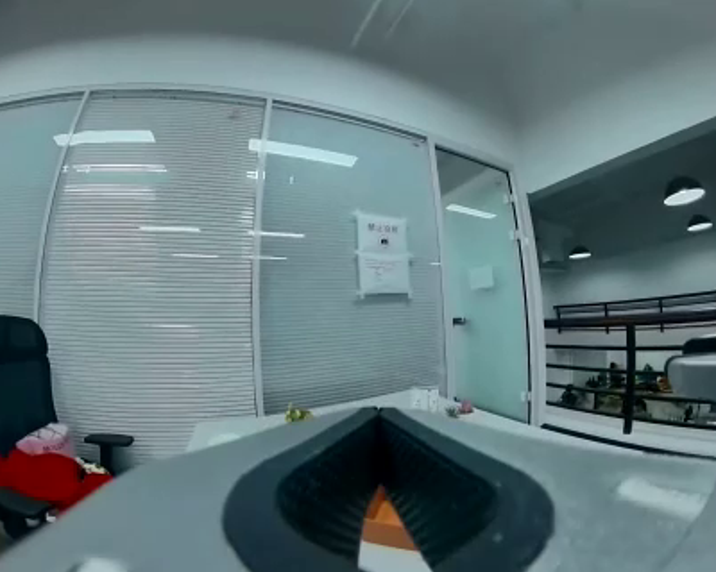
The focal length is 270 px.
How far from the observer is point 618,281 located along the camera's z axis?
414.4 cm

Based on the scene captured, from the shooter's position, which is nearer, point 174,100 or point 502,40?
point 174,100

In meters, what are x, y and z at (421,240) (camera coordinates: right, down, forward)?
(0.385, -0.277, 1.594)

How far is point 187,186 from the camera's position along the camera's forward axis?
1142 millimetres

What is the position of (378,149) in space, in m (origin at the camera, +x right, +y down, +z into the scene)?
(0.120, -0.847, 1.551)

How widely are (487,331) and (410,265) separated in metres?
1.241

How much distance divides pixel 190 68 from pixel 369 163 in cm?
120.9

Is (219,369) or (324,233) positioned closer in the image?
(219,369)

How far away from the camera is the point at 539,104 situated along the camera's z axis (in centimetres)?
182.8

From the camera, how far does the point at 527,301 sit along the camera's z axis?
6.417 feet

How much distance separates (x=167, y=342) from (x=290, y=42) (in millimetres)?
1916

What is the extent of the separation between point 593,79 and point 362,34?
1812 millimetres

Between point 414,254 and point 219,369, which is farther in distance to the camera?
point 414,254

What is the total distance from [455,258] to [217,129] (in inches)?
83.26

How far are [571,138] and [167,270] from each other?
2.839 meters

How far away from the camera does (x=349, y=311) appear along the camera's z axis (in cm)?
138.9

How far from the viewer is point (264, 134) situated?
4.232 feet

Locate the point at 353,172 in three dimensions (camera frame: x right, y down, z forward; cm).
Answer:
(-3.0, -65.0, 147.1)

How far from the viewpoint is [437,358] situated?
156.5 centimetres

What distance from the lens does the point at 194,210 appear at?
115.0cm

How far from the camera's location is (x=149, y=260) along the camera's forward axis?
41.73 inches
